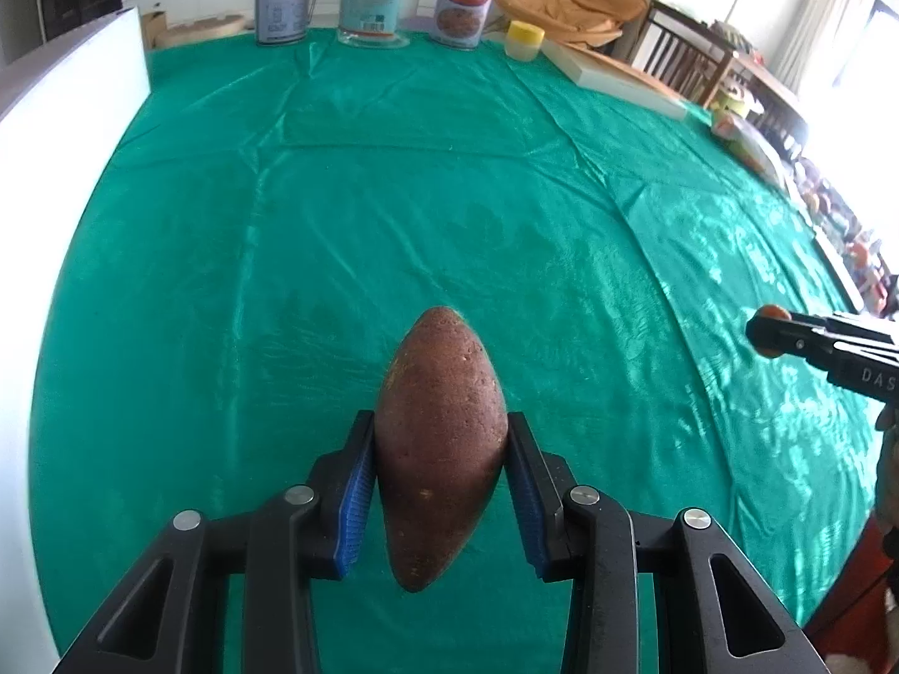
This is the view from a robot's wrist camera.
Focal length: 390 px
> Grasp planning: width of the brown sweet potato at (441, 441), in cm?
3.6 cm
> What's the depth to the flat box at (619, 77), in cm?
40.0 cm
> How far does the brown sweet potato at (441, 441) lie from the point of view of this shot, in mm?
92 mm
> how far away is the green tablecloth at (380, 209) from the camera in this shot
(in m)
0.203 m
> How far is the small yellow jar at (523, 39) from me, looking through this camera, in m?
0.381 m
